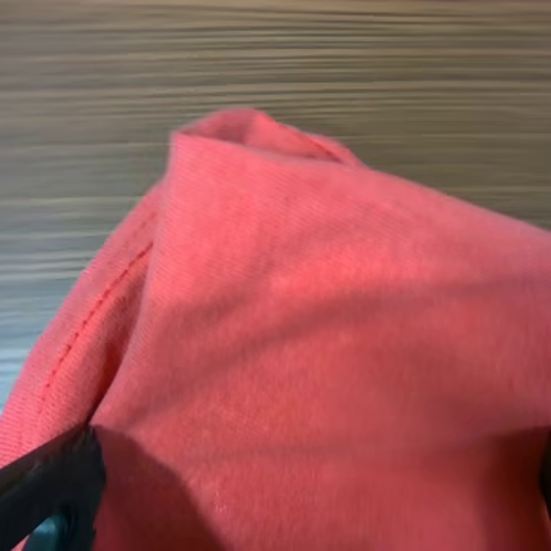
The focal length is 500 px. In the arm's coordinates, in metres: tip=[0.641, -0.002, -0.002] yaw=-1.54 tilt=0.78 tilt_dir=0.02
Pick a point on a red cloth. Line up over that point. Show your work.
Red cloth: pixel (326, 342)
Going straight down, the gripper lands at: (319, 452)
Offset right in the picture ~ 0.001 m
Offset up in the picture ~ 0.022 m
Picture right, in the arm's axes = (cos(yaw), sin(yaw)) = (cos(-1.54), sin(-1.54)) = (0.031, -1.000)
Picture up, in the arm's axes = (-sin(yaw), cos(yaw)) = (1.000, 0.031)
Move = offset right * picture right + offset up * picture up = 0.001 * (0.031, -1.000) + 0.022 * (1.000, 0.031) = (0.022, 0.000) m
Target = tip + move = (0.641, -0.002) + (0.022, 0.000) = (0.663, -0.002) m
Length of the move = sqrt(0.022**2 + 0.000**2) = 0.022 m
Already lined up (within 0.02 m)? 0.022 >= 0.02, so no
